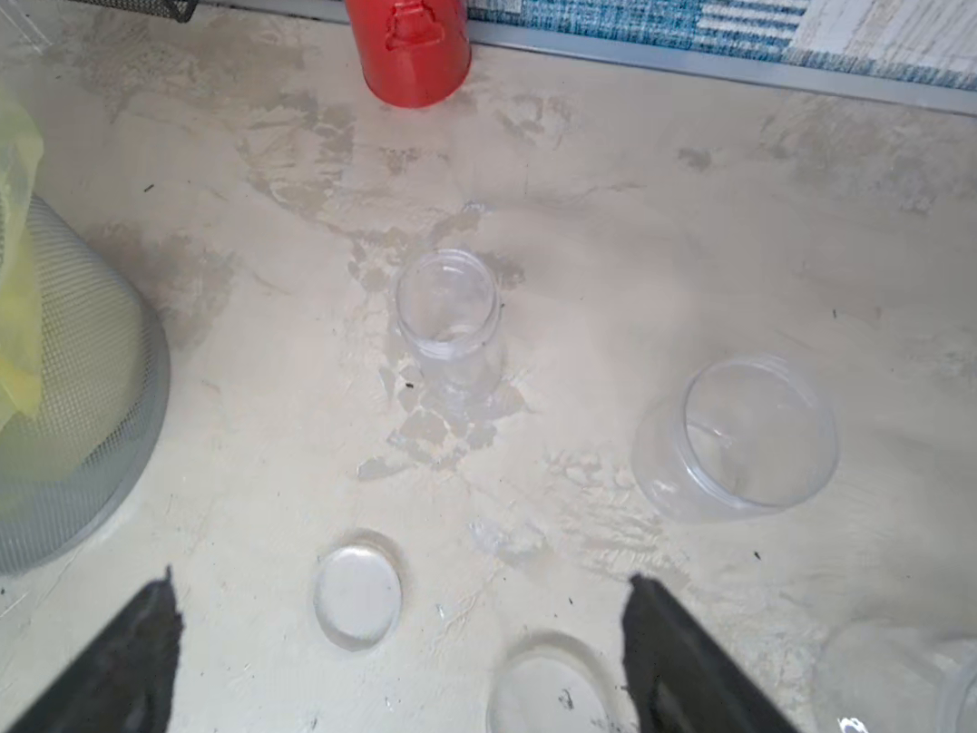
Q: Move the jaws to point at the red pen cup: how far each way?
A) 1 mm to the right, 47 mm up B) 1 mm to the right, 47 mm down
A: A
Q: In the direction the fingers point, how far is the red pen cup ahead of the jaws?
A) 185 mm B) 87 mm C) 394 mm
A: C
